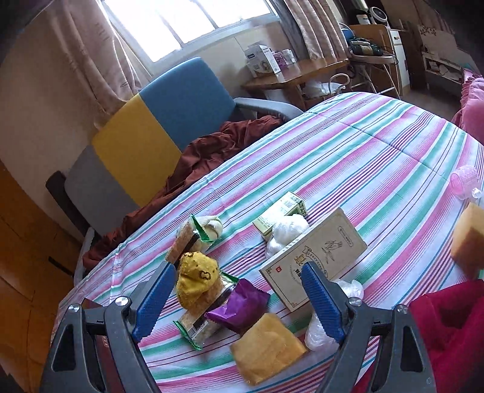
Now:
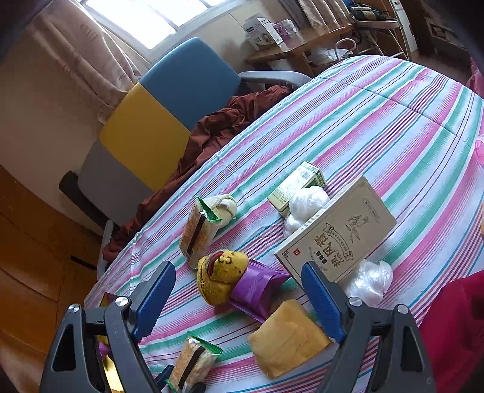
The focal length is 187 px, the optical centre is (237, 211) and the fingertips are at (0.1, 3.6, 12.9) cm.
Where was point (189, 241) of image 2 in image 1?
[177, 255]
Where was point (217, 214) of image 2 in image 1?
[207, 234]
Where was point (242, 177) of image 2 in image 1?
[229, 201]
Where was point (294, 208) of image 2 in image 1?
[276, 232]
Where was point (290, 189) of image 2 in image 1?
[274, 215]
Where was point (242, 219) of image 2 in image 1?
[227, 240]
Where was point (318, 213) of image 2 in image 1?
[298, 238]
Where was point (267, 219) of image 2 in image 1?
[250, 241]
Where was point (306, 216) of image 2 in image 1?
[287, 240]
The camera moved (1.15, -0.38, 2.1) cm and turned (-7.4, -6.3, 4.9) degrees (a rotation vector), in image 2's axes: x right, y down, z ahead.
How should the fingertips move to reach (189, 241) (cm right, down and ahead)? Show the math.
In image 1: (177, 255)
Lens distortion: too large to triangulate
Estimated depth ≈ 26.5 cm
Right of the camera ≈ -7.2 cm
Down from the camera ≈ 4.4 cm
From the fingertips = (right, down, depth) − fingertips = (-7.2, 4.4, 26.5) − (0.1, 3.6, 12.9) = (-7.3, 0.8, 13.6) cm
Between the fingers? no
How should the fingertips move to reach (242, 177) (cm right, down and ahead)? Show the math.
In image 1: (229, 201)
Lens distortion: small
Corrected for the turn = (229, 201) rotated by (7.4, 6.3, -4.9) degrees = (248, 176)
Disparity in x = 248 − 242 = 6 px, too small to triangulate
Estimated depth ≈ 32.1 cm
Right of the camera = (x − centre x) × depth / focal length = (242 − 237) × 32.1 / 187 = 0.9 cm
Down from the camera = (y − centre y) × depth / focal length = (177 − 211) × 32.1 / 187 = -5.8 cm
From the fingertips = (right, down, depth) − fingertips = (0.9, -5.8, 32.1) − (0.1, 3.6, 12.9) = (0.8, -9.4, 19.2) cm
Between the fingers? no
